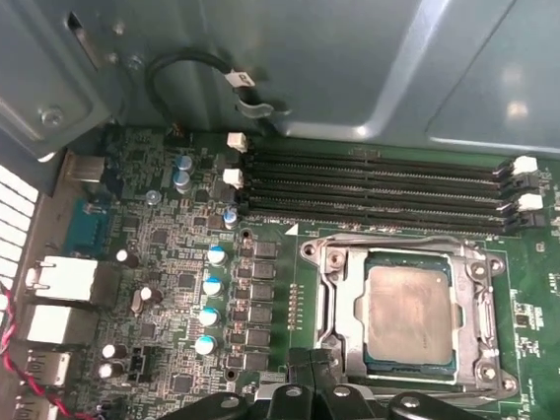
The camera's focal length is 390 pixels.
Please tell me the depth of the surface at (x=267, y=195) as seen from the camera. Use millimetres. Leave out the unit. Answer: 201
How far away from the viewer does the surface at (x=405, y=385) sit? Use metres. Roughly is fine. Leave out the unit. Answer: 0.17
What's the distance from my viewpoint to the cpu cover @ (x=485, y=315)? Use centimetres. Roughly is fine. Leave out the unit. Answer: 18
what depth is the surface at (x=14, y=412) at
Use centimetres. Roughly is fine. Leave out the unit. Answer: 15
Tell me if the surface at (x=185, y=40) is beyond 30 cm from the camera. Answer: No.
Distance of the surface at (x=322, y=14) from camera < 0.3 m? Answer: Yes.
